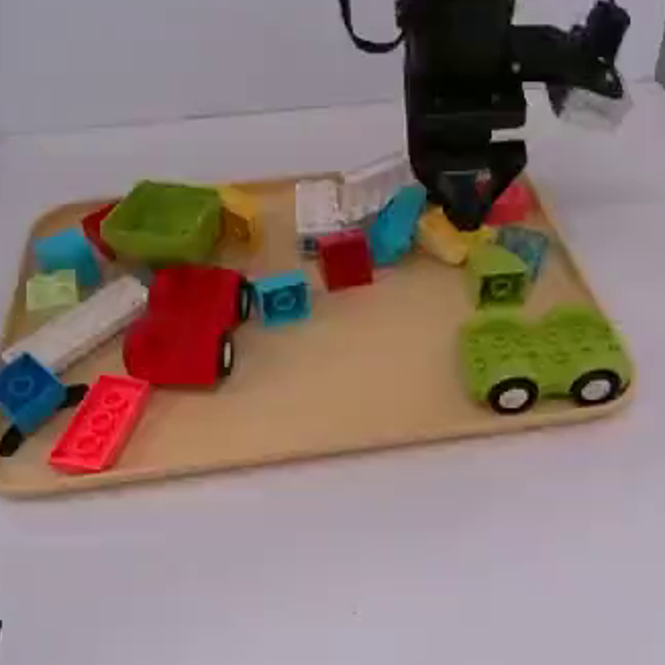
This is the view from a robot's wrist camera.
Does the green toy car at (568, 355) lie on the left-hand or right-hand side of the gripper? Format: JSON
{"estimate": "right"}
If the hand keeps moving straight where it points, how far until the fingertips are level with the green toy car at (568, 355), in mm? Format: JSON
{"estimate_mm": 325}
